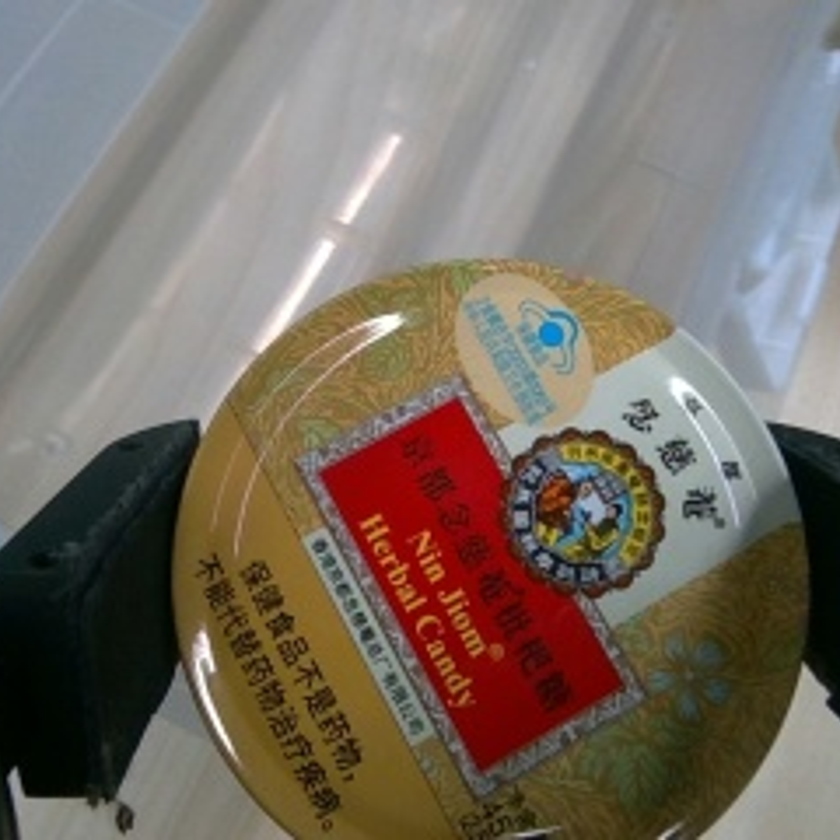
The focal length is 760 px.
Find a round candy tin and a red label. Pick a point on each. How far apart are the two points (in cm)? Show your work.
Round candy tin: pixel (488, 575), depth ≈ 7.8 cm
Red label: pixel (516, 663), depth ≈ 7.7 cm
Offset across the image ≈ 0.9 cm
Depth offset = 7.8 − 7.7 = 0.1 cm
Total distance = √(offset across the image² + depth offset²) = √(0.9² + 0.1²) = 0.9 cm
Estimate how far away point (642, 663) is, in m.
0.077
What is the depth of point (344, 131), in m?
0.282
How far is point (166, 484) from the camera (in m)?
0.084
